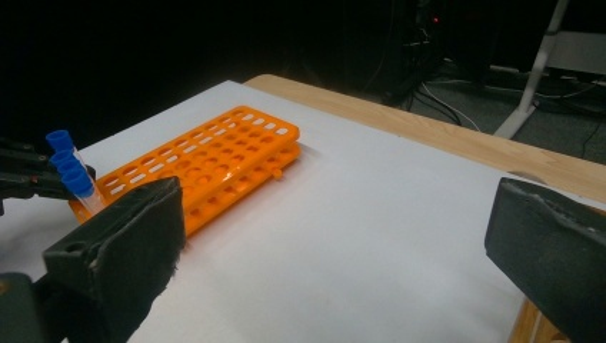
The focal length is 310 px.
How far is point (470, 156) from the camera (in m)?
0.405
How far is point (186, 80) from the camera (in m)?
1.210
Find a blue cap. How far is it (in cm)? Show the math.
Position in the image: (76, 182)
Edge pixels: (70, 172), (87, 197)
Span in the image = sqrt((87 - 70)^2 + (197 - 172)^2) = 30 px
Actual span: about 2.2 cm
Distance = focal length * actual span / span in the image = 310 * 2.2 / 30 = 22.7 cm
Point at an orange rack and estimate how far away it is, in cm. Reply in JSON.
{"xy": [226, 156], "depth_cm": 35.5}
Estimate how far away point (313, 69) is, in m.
1.662
